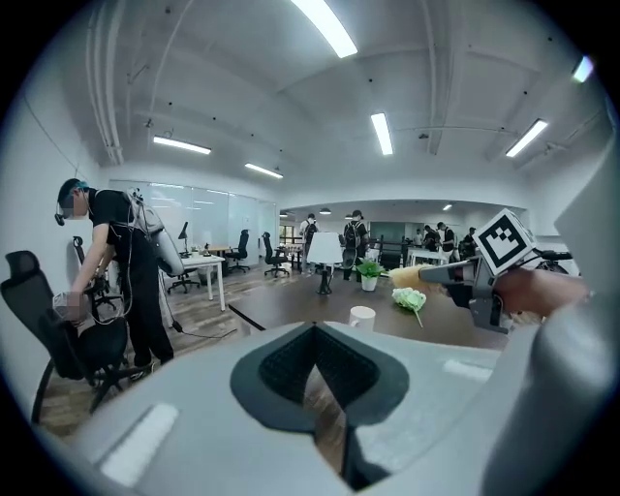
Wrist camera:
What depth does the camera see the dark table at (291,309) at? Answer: 25.3 inches.
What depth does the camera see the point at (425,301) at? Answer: 27.1 inches.
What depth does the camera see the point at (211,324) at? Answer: 58.5 inches.
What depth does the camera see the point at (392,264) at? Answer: 158.2 inches.
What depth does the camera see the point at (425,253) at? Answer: 127.5 inches.
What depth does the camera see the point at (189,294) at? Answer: 84.0 inches.
